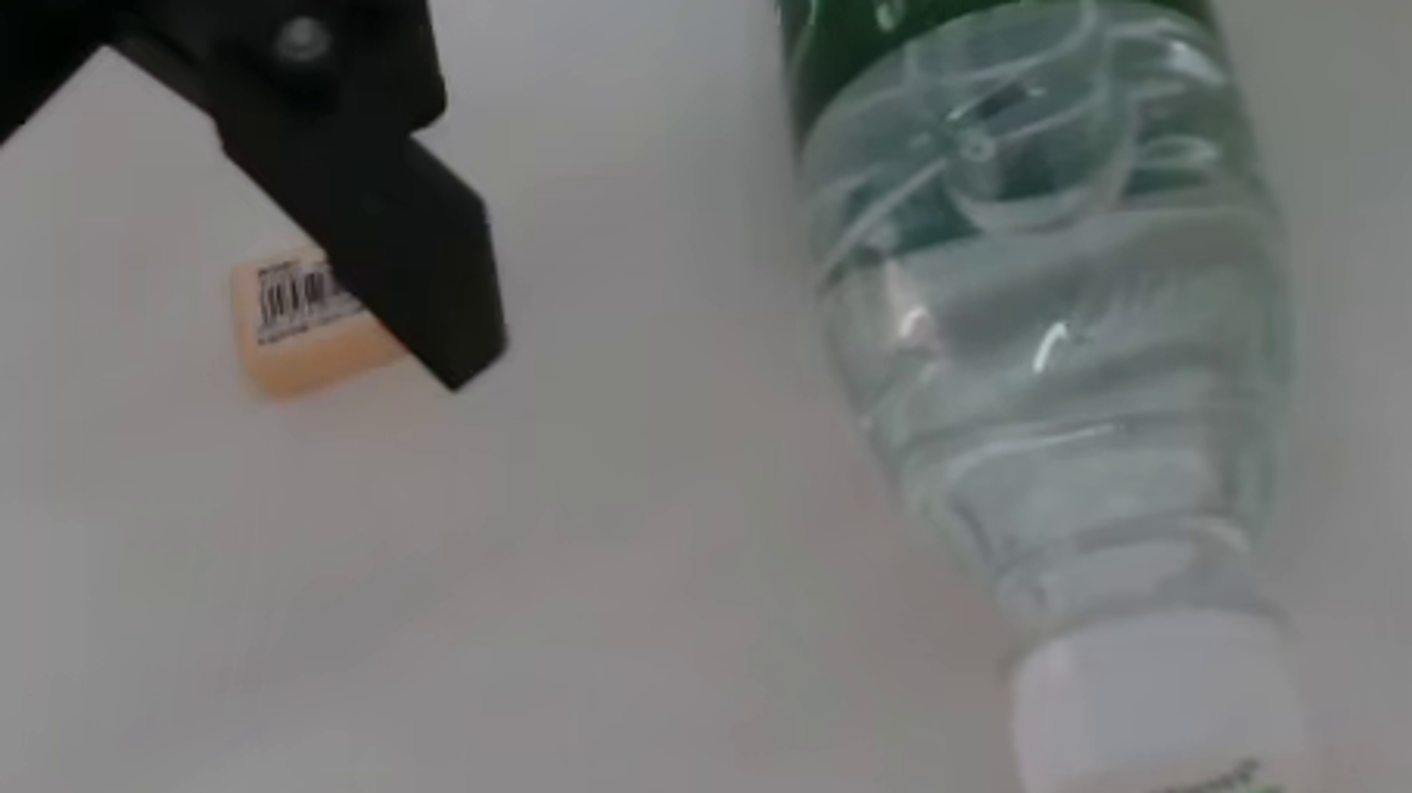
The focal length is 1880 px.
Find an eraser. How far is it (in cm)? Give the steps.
Position in the image: (312, 321)
Endpoints: (289, 260), (332, 383)
Span in the image = √((332 - 289)² + (383 - 260)²) = 130 px
Actual span ≈ 2.2 cm
Depth = focal length · actual span / span in the image = 1880 · 2.2 / 130 = 31.8 cm
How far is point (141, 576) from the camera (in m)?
0.307
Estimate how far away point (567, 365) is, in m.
0.304
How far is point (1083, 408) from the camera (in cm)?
22.3
